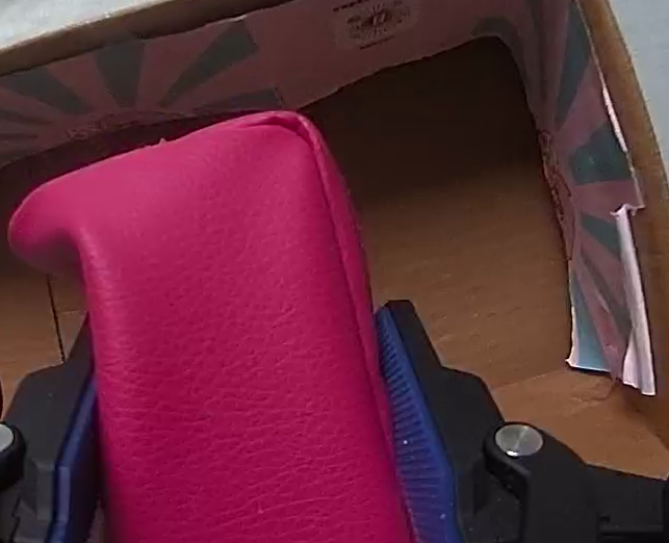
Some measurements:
distance camera the spot at pixel 116,516
A rough figure will do. Answer: 3 in or so.
Given the box at 640,176 and the pink pouch at 238,384, return the one closer to the camera. Answer: Pretty sure it's the pink pouch.
Camera-to-spot at pixel 591,487 range? A rough figure will do. Answer: It's roughly 3 in from the lens.
